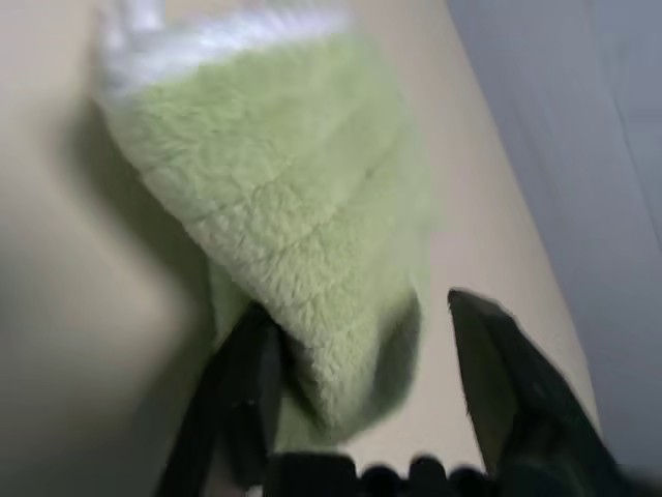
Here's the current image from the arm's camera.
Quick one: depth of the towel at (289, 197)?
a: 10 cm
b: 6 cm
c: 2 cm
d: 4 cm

a

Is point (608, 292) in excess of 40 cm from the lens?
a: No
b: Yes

b

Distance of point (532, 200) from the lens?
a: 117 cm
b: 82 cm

b

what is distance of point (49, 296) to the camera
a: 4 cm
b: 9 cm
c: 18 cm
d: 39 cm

b

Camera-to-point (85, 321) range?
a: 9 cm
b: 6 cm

a

